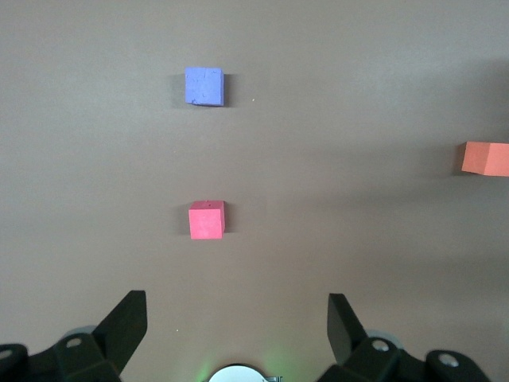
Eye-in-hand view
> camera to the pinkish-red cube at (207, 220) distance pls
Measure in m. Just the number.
0.581
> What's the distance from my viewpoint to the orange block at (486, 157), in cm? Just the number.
56.0
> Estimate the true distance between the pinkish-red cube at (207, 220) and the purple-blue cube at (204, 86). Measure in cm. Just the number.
24.1
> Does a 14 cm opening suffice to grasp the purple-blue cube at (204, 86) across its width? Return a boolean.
true
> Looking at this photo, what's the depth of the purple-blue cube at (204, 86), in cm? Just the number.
52.5
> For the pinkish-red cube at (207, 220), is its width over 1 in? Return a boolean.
true
